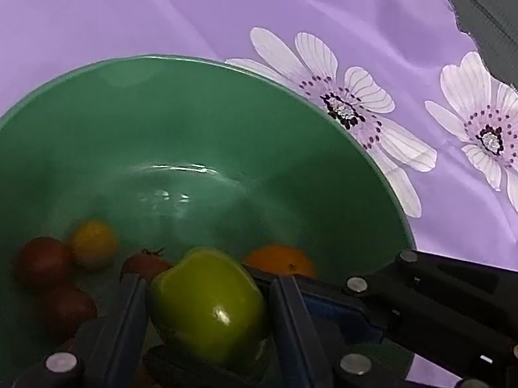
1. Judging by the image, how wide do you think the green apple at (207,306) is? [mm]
30
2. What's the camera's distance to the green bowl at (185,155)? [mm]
246
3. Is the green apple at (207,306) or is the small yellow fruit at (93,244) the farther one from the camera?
small yellow fruit
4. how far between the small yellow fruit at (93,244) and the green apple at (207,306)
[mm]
107
